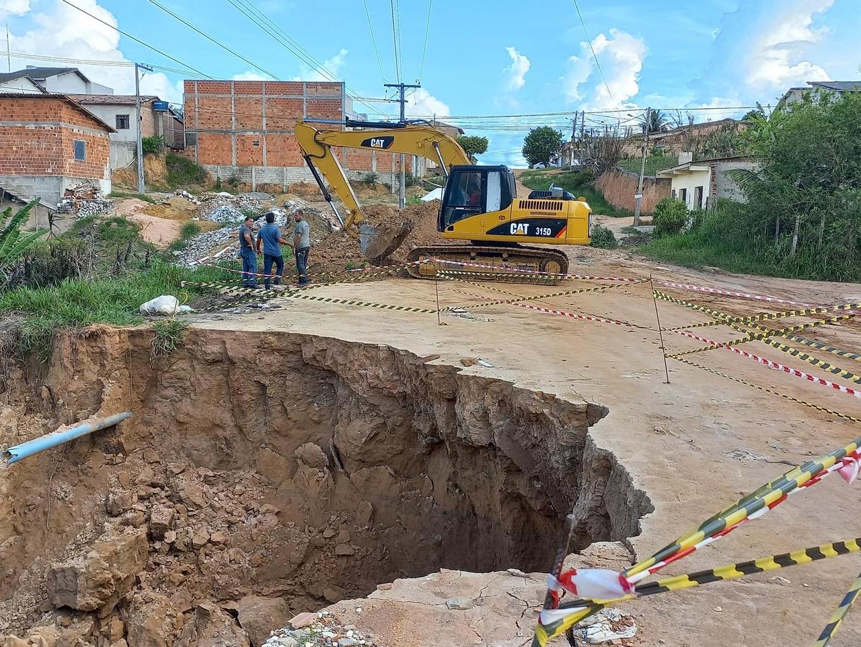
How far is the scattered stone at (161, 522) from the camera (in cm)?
705.5
